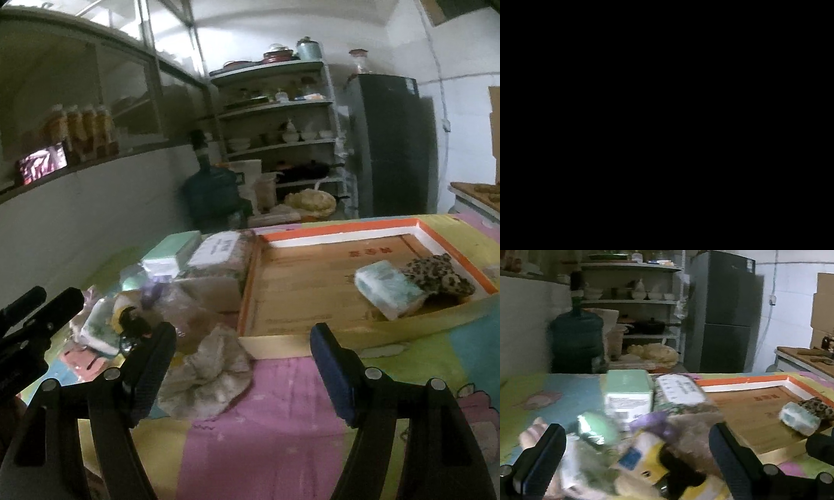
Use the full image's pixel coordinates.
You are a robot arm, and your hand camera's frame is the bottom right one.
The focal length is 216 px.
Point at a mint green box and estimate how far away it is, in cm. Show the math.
Position in the image: (628, 395)
Endpoints: (603, 397), (653, 396)
Size in pixels = √((653 - 603)² + (397 - 396)²) = 50 px
Real size ≈ 6.8 cm
Distance = focal length × real size / size in pixels = 216 × 6.8 / 50 = 29.4 cm
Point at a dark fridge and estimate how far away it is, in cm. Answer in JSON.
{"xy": [725, 312], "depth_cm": 193.4}
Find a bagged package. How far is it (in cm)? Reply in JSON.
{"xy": [679, 395], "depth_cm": 30.0}
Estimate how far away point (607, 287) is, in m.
2.067
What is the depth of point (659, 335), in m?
2.083
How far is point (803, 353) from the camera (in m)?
1.085
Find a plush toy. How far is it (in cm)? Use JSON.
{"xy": [661, 459], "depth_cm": 17.8}
